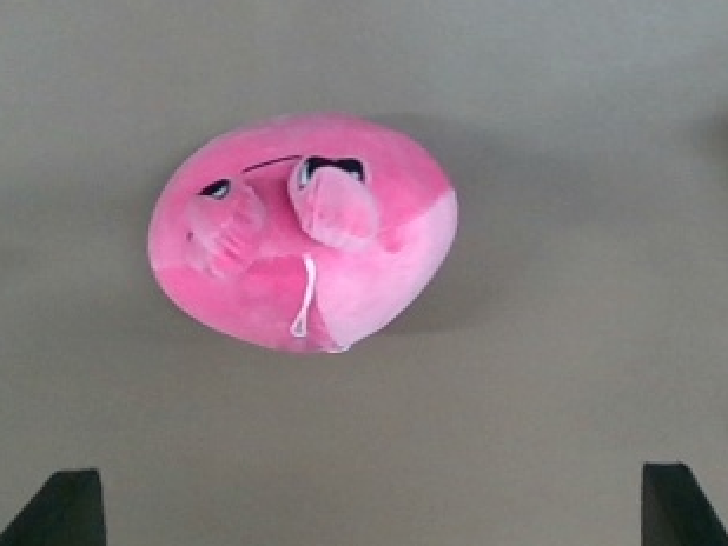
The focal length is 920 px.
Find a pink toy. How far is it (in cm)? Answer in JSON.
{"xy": [300, 229], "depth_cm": 48.4}
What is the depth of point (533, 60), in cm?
63.6
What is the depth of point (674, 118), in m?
0.638
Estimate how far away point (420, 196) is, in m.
0.534
